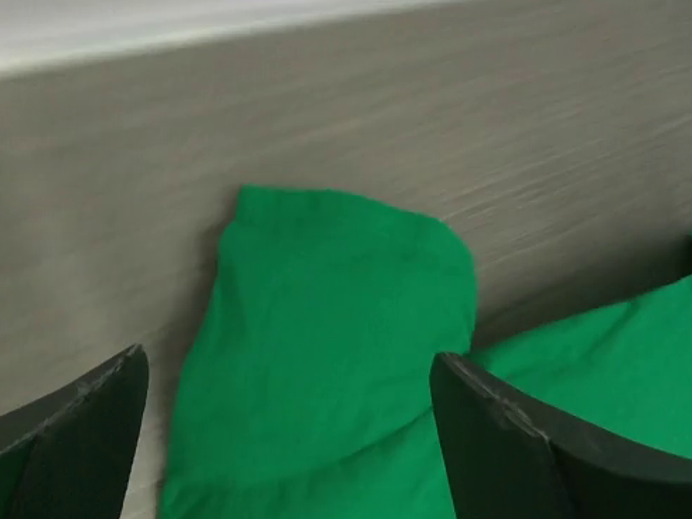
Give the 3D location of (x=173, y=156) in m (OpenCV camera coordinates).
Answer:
(-0.106, -0.063, 0.336)

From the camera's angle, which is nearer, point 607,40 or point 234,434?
point 234,434

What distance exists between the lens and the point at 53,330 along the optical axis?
287mm

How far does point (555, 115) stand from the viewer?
0.488 m

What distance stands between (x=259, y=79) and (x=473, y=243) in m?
0.193

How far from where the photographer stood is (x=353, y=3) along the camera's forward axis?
412 mm

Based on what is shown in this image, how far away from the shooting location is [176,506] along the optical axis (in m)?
0.283

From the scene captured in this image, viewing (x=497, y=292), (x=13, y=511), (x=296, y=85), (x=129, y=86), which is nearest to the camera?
(x=13, y=511)

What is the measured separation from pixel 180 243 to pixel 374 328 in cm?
12.5

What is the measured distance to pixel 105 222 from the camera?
1.018 ft

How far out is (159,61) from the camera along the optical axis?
0.346 metres

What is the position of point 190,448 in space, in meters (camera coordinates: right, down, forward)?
(-0.082, 0.100, 0.281)

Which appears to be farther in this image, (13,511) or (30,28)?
(30,28)

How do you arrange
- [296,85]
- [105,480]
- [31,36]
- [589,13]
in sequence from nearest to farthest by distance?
1. [105,480]
2. [31,36]
3. [296,85]
4. [589,13]

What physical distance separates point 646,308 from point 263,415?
25.1 cm

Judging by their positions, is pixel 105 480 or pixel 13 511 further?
pixel 105 480

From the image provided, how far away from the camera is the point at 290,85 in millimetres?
382

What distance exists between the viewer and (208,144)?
34.7 cm

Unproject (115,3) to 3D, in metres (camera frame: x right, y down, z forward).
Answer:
(-0.128, -0.142, 0.304)

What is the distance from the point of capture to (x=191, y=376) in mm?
286

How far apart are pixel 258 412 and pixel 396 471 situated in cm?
10.0

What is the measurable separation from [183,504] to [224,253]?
138 mm

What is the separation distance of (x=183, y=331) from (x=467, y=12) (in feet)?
1.134
